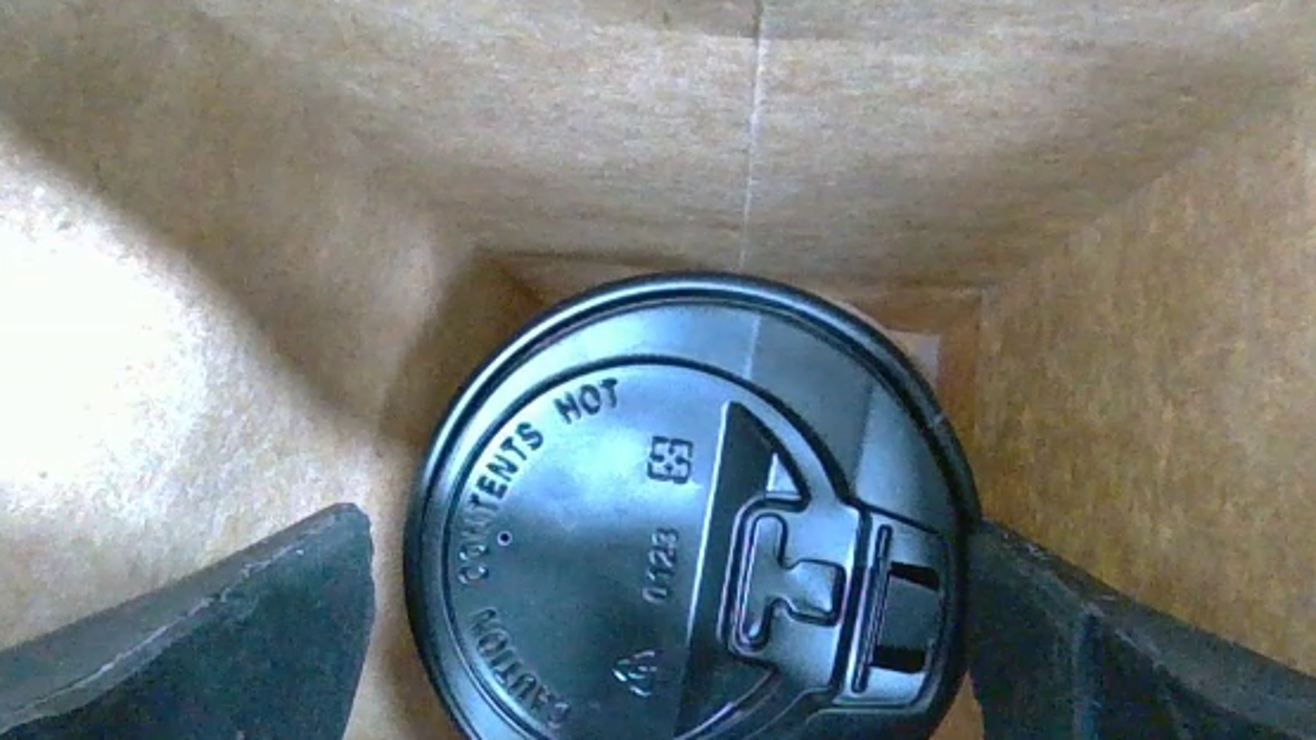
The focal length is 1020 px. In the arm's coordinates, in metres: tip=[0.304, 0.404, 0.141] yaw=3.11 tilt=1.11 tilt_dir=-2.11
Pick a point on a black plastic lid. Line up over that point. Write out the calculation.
Black plastic lid: pixel (695, 513)
Spot straight below the gripper: (663, 536)
Error right in the image ≈ -0.005 m (measured parallel to the ground, though from here the point appears right of the landing spot)
Error up in the image ≈ 0.005 m
Image right, in the arm's axes = (cos(yaw), sin(yaw)) = (cos(3.11), sin(3.11)) = (-1.000, 0.032)
Image up, in the arm's axes = (-sin(yaw), cos(yaw)) = (-0.032, -1.000)
Move = error right × image right + error up × image up = -0.005 × (-1.000, 0.032) + 0.005 × (-0.032, -1.000) = (0.005, -0.005) m
Goal = tip + move = (0.304, 0.404) + (0.005, -0.005) = (0.309, 0.399) m
Length of the move = √(0.005² + (-0.005)²) = 0.007 m
Lined up before the move (within 0.02 m)? 0.007 < 0.02, so yes
